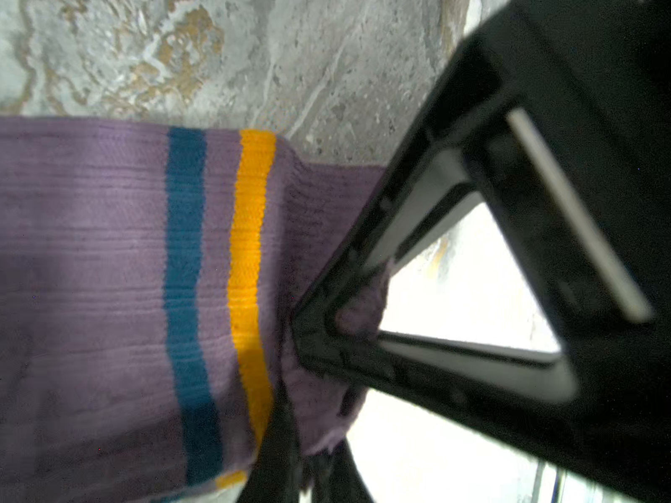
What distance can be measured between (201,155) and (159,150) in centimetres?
1.0

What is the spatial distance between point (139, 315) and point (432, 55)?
0.130 meters

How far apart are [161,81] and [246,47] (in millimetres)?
27

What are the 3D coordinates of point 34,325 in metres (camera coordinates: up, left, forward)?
(-0.017, 0.073, 0.062)

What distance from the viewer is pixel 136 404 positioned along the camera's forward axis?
0.244 ft

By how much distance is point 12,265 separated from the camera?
0.058 metres

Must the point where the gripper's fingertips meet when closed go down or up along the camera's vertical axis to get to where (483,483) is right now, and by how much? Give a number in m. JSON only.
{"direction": "down", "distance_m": 0.058}

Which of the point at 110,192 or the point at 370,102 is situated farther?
the point at 370,102

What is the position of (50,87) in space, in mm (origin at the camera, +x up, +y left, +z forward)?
(40, 74, 64)

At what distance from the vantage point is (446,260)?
0.123 meters

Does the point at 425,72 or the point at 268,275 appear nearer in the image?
the point at 268,275

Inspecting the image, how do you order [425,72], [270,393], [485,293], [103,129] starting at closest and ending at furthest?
[103,129]
[270,393]
[425,72]
[485,293]

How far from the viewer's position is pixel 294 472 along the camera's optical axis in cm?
6.9

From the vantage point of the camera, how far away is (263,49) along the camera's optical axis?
84 millimetres

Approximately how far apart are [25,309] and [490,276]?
0.526ft

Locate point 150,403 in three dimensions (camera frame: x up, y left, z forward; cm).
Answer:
(-4.0, 5.2, 7.6)

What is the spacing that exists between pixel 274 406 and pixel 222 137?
76 millimetres

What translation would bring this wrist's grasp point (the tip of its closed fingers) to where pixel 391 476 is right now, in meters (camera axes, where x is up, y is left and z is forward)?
(-0.042, -0.033, 0.029)

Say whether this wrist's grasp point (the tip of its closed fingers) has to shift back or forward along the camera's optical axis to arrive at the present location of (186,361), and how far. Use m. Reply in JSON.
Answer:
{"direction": "back", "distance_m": 0.018}

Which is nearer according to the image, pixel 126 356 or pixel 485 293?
pixel 126 356

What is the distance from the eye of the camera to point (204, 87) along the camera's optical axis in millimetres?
78

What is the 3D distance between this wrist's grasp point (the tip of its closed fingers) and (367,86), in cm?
10.3

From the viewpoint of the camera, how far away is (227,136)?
78 millimetres

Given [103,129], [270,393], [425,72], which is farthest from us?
[425,72]

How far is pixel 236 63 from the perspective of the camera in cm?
8.1

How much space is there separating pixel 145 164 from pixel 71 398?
59mm

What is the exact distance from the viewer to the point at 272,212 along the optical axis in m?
0.083
